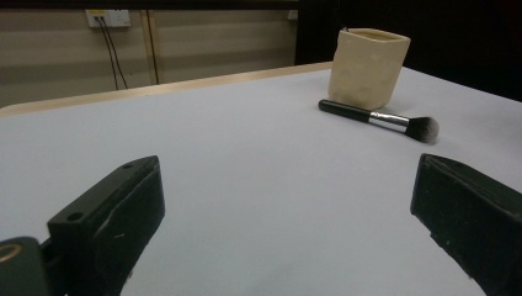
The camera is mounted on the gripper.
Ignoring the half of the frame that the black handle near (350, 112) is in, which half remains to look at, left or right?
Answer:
Left.
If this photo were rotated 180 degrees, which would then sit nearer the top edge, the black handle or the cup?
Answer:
The black handle.
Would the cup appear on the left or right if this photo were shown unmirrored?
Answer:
Right.
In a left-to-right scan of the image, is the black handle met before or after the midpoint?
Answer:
After.
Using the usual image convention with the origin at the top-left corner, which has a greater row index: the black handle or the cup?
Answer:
The black handle.
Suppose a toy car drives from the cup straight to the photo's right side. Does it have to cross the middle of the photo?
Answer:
No.
